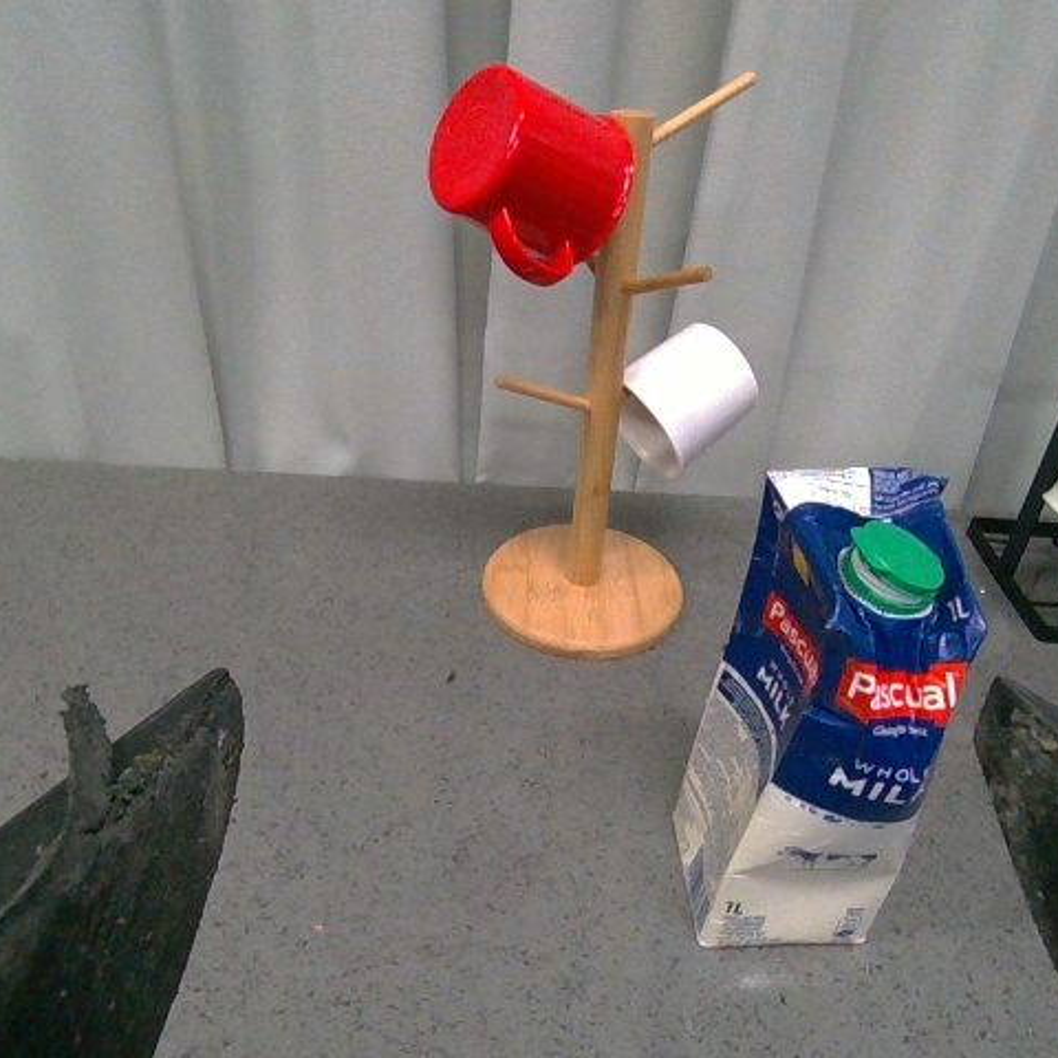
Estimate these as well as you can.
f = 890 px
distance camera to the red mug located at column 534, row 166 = 37.6 cm
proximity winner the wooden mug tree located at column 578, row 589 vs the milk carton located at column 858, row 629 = the milk carton
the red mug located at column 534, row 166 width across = 9.3 cm
